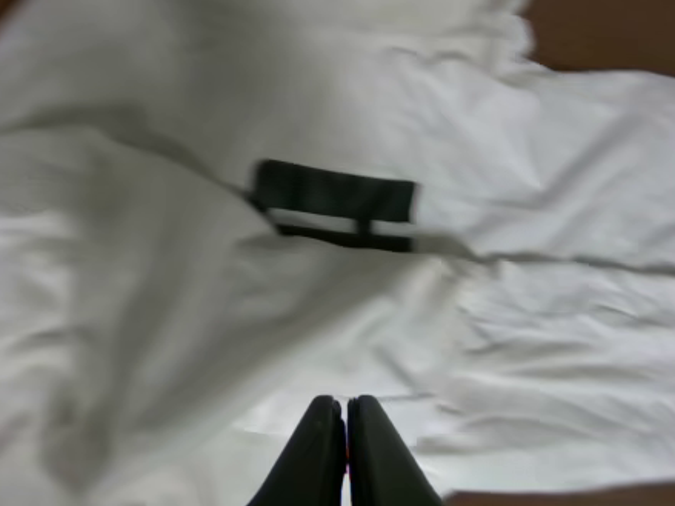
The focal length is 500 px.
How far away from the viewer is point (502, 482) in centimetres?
27.3

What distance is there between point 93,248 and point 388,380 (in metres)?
0.143

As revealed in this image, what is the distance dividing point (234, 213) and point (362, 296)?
7.0cm

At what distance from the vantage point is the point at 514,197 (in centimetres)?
28.3

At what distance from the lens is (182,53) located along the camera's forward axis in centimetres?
22.0

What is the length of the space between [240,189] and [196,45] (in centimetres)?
6.7

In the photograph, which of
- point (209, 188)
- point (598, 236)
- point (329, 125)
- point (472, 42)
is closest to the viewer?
point (209, 188)

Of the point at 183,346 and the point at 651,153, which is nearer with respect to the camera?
the point at 183,346

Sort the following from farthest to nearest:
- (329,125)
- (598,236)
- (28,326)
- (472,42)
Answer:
(598,236)
(472,42)
(329,125)
(28,326)

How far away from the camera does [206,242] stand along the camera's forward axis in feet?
0.724

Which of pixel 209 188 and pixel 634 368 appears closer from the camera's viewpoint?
pixel 209 188

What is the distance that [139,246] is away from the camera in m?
0.211

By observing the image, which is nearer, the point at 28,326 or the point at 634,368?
the point at 28,326

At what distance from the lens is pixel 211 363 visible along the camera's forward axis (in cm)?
21.9

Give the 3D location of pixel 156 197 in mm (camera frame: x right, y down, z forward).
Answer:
(-77, -24, 214)

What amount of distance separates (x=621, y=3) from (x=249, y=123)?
10.66 inches

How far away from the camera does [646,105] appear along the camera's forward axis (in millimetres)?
328

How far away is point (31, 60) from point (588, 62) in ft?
1.006

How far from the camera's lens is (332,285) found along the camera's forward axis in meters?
0.237

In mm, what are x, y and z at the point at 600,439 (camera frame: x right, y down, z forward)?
(160, 113, 300)

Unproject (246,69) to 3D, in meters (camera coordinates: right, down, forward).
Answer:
(-0.042, -0.085, 0.230)

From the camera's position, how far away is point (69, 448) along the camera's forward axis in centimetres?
19.8

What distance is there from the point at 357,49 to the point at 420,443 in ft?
0.664
